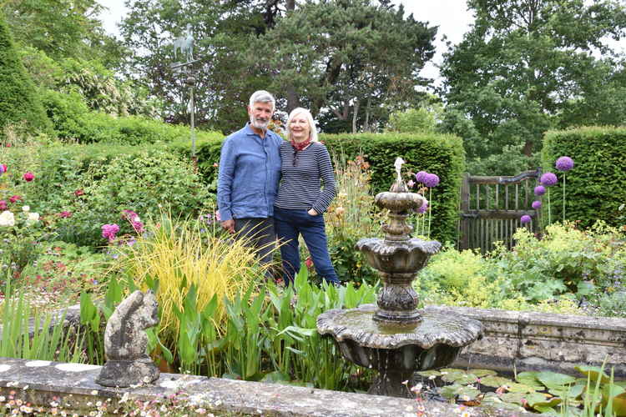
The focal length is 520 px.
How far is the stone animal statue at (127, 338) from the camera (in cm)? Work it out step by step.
Endpoints: (133, 291), (128, 387)
Real size ≈ 32.7 cm
Size in pixels = √((133 − 128)² + (387 − 291)²) = 96 px
Distance = focal length × real size / size in pixels = 520 × 32.7 / 96 = 177.1 cm
